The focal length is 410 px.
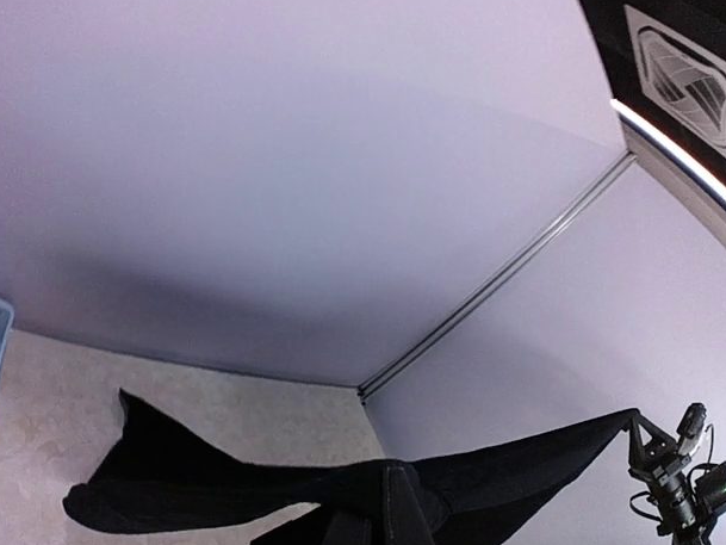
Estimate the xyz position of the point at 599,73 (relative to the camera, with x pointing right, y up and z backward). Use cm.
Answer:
(43.5, 36.7, -62.4)

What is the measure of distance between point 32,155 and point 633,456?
0.856m

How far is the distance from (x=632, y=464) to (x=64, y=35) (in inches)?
33.79

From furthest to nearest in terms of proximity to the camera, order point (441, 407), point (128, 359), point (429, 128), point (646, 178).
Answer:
1. point (441, 407)
2. point (646, 178)
3. point (128, 359)
4. point (429, 128)

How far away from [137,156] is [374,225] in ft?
1.279

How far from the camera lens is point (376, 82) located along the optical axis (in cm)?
49.6

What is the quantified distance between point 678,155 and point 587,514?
9.235ft

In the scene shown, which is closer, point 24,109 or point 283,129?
point 24,109

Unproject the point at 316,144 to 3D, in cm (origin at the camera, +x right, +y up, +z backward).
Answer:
(-6.2, 16.8, -53.2)

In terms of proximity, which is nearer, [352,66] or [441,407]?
[352,66]

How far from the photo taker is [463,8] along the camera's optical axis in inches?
17.94

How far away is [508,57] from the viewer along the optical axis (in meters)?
0.537

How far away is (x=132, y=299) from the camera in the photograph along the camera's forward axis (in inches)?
23.01

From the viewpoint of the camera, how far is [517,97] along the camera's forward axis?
1.972ft

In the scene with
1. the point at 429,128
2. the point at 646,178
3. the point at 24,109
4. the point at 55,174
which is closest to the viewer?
the point at 24,109

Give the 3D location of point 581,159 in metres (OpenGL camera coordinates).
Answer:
(0.467, 0.242, -0.789)

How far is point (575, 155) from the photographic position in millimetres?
770

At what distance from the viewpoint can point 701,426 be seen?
431mm

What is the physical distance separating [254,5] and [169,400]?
24.41 inches

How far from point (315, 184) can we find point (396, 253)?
245mm

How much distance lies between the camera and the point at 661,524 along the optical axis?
418 millimetres

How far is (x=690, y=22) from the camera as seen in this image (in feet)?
4.706
